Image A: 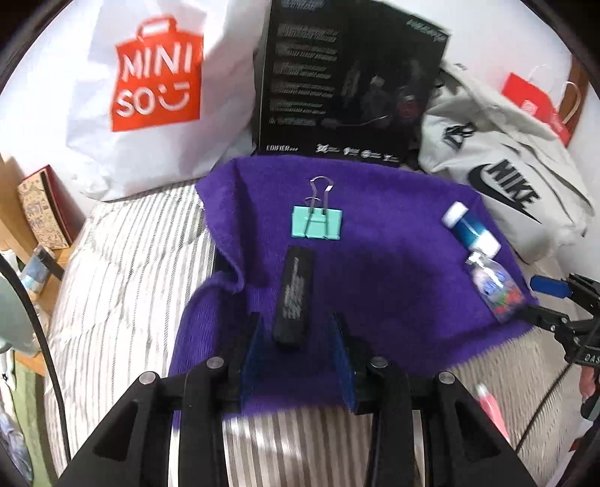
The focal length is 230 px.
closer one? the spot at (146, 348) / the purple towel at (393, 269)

spot at (146, 348)

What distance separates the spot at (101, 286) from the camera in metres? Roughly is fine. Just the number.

0.16

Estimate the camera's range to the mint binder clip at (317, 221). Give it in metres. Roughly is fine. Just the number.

0.20

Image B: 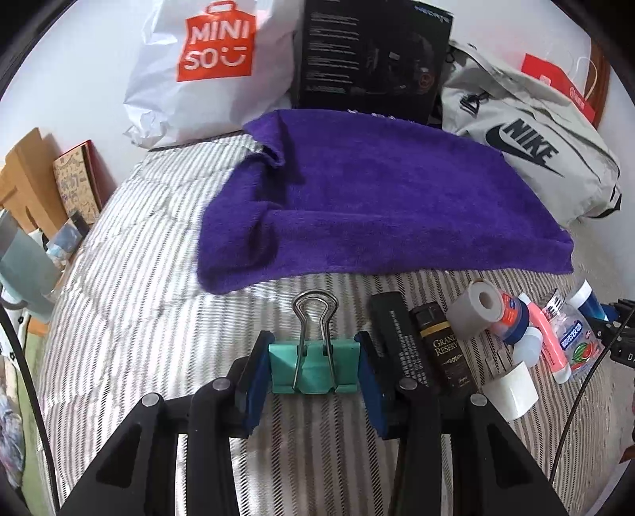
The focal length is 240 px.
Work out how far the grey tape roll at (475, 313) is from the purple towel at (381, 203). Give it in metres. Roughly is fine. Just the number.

0.12

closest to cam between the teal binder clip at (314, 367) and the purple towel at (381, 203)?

teal binder clip

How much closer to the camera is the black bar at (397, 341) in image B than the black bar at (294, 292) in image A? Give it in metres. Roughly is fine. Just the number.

0.04

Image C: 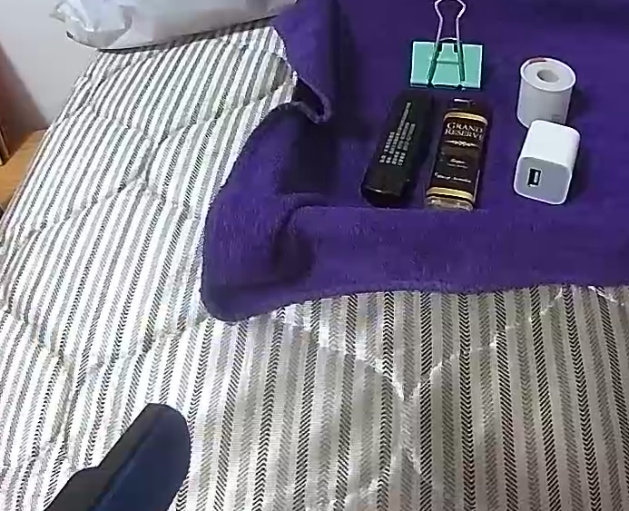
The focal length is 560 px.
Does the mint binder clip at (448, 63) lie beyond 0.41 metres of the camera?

No

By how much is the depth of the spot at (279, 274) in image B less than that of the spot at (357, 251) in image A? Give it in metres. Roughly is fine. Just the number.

0.05

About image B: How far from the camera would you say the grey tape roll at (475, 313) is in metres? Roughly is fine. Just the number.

0.11

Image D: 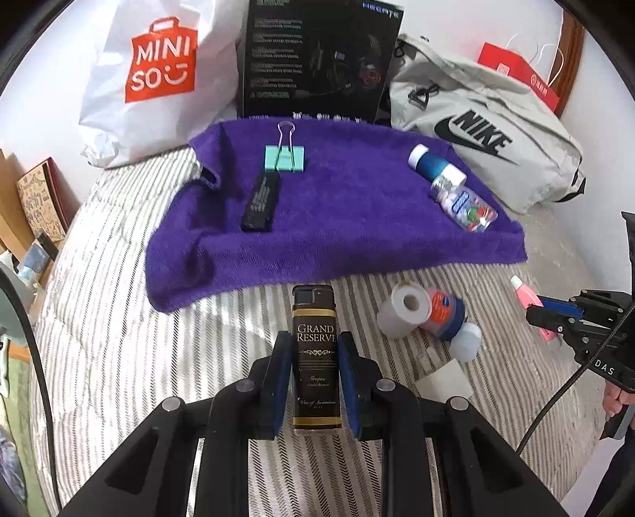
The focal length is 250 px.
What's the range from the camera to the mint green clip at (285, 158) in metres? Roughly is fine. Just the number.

0.24

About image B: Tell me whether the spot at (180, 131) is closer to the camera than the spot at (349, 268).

No

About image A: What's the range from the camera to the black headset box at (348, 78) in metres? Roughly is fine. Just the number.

0.19

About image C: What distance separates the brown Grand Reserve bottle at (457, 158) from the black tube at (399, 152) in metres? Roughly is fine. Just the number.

0.03

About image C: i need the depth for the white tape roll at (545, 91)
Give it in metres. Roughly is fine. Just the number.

0.26

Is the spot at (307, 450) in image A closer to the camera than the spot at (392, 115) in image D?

Yes

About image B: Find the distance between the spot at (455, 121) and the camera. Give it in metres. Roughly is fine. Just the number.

0.28

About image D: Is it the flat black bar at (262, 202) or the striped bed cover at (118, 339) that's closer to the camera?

striped bed cover

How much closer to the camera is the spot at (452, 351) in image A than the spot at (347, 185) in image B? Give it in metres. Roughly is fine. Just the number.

0.05

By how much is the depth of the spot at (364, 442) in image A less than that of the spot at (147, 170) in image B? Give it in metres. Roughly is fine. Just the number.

0.11

